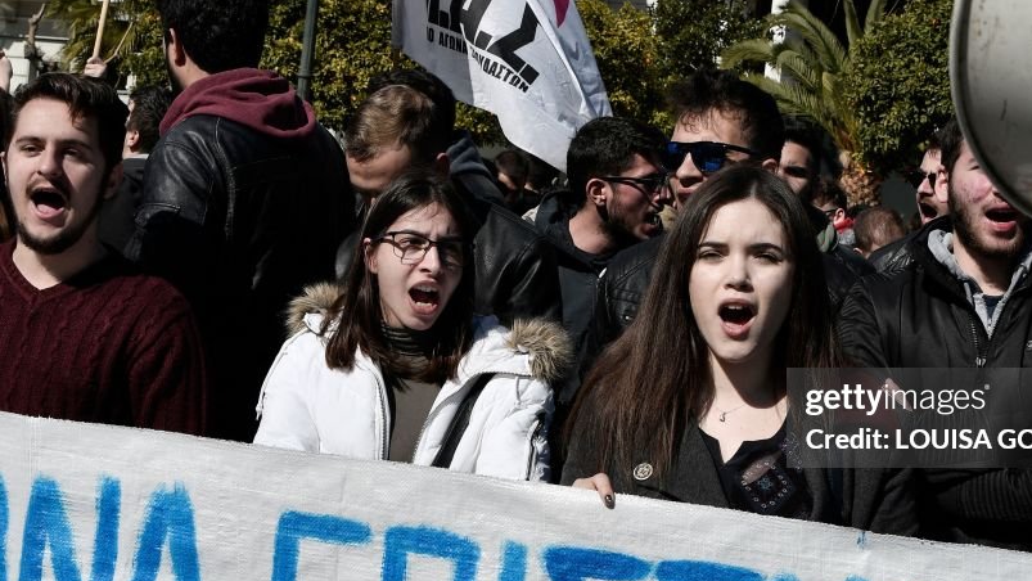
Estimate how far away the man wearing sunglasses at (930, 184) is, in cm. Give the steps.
Endpoints: (928, 141), (934, 219)
Actual size ≈ 29.5 cm
Size in the image = √((934 − 928)² + (219 − 141)²) = 78 px
Focal length ≈ 1610 px
Distance = focal length × actual size / size in the image = 1610 × 29.5 / 78 = 608.9 cm
